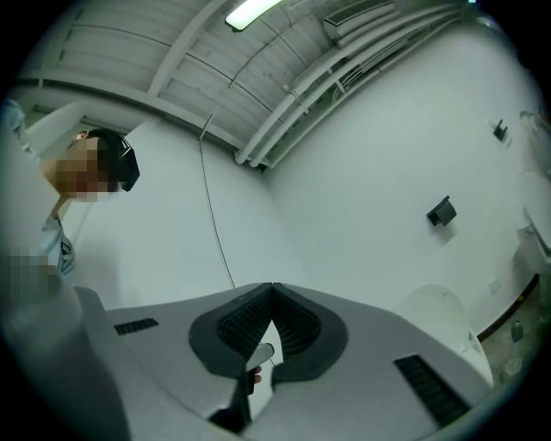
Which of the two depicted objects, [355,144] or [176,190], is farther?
[355,144]

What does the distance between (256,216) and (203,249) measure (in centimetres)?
59.2

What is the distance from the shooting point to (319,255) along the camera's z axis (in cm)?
106.3

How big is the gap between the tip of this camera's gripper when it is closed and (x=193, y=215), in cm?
80.8

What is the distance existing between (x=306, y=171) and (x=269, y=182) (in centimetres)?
59.3

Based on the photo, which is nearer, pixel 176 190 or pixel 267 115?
pixel 176 190

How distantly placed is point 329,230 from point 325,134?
1.058m

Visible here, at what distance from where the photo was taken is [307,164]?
1344 millimetres

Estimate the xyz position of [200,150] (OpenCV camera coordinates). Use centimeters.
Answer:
(-80.5, -73.0, 118.8)

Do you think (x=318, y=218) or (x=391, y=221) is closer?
(x=391, y=221)

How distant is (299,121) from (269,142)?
69.4 cm

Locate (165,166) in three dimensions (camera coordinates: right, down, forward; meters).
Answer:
(-0.820, -0.387, 0.766)

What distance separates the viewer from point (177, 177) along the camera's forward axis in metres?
0.800

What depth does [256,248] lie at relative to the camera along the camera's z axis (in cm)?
93.5

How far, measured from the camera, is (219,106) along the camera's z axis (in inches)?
45.60

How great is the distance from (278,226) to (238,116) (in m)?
1.415

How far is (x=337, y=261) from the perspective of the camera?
0.943 meters

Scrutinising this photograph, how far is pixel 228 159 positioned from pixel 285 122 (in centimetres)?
79.4

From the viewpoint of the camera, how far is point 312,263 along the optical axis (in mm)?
1089

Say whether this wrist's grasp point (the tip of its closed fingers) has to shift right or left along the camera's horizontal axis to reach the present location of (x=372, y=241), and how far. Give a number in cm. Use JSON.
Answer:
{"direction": "right", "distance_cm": 70.0}

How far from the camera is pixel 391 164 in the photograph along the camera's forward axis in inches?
30.06

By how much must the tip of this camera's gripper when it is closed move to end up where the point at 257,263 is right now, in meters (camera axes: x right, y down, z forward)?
(-0.112, 0.252, 0.747)

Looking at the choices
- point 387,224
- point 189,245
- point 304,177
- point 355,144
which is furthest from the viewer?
point 304,177

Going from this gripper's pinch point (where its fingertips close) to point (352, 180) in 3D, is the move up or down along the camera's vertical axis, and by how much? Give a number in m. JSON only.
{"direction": "up", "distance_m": 0.372}

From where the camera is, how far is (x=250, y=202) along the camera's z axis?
123.9cm

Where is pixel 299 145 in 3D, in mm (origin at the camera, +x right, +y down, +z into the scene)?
(299, -907, 1492)

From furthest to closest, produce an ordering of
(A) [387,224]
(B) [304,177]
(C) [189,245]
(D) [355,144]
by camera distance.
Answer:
(B) [304,177], (D) [355,144], (A) [387,224], (C) [189,245]
